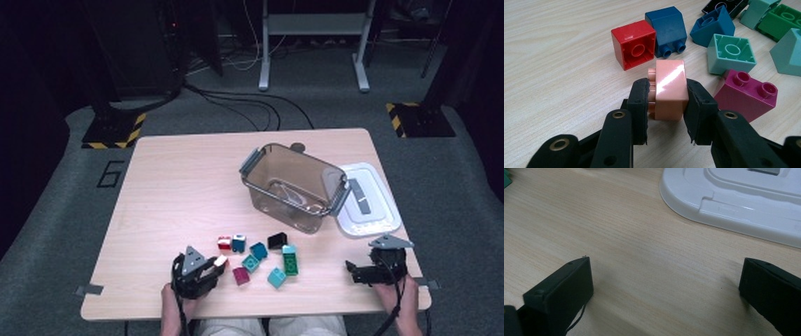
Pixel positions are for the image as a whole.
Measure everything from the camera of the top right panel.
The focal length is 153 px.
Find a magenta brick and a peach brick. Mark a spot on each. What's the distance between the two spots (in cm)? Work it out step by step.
Magenta brick: at (750, 95), depth ≈ 9.5 cm
Peach brick: at (670, 91), depth ≈ 8.6 cm
Offset across the image ≈ 5.1 cm
Depth offset = 9.5 - 8.6 = 0.9 cm
Total distance = sqrt(offset across the image^2 + depth offset^2) = sqrt(5.1^2 + 0.9^2) = 5.2 cm
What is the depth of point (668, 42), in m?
0.139
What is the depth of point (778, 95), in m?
0.131
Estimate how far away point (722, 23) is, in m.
0.141
